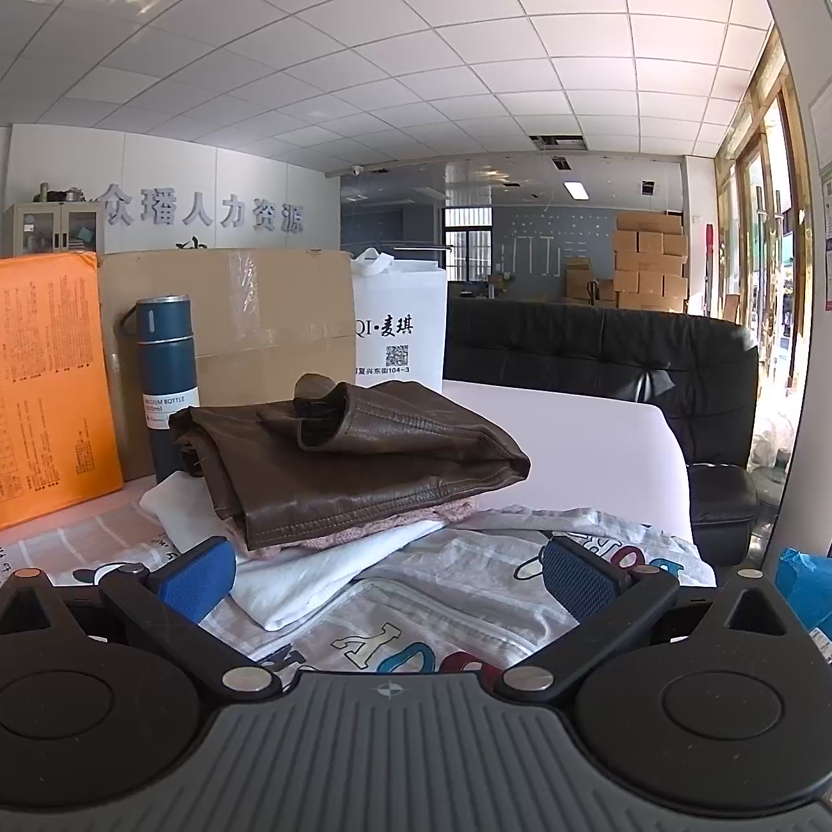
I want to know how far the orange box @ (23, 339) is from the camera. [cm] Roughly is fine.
About 40 centimetres from the camera.
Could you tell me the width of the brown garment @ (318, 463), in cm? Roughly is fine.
It measures about 10 centimetres.
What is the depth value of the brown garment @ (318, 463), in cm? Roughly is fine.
Roughly 33 centimetres from the viewpoint.
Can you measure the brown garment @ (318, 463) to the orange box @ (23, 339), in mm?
Straight line: 365 millimetres.
